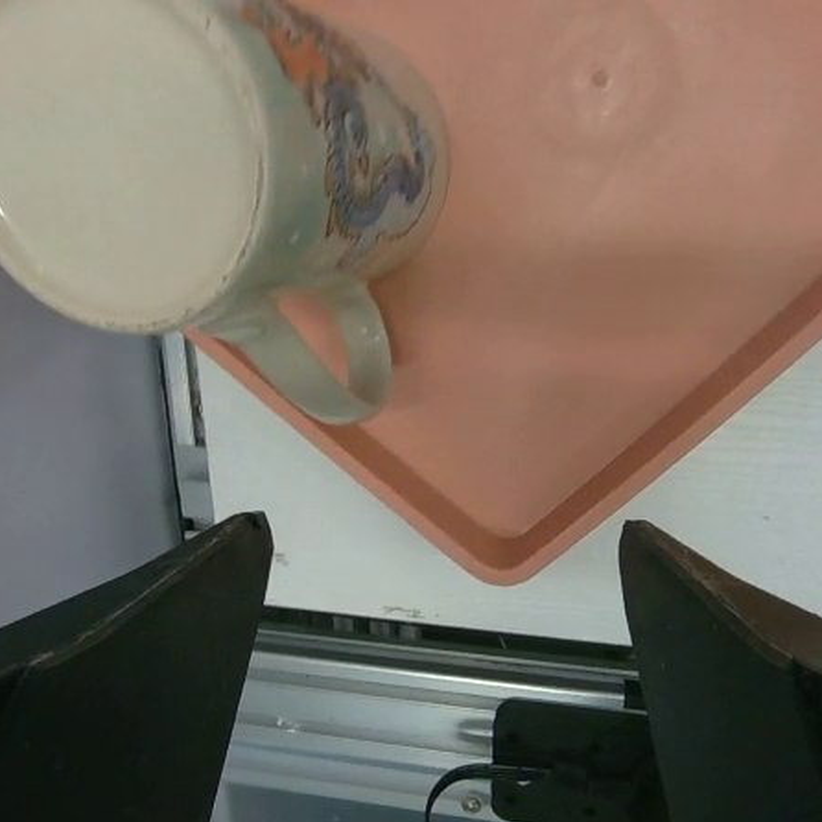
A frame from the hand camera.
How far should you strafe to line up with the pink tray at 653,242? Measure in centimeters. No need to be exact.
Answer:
7 cm to the right, approximately.
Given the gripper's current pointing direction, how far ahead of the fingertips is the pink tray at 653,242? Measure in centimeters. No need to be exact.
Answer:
14 cm in the pointing direction.
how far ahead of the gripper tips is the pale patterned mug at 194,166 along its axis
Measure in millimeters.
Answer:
Looks like 49 mm.
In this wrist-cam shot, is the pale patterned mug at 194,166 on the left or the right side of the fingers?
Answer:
Confirmed: left.
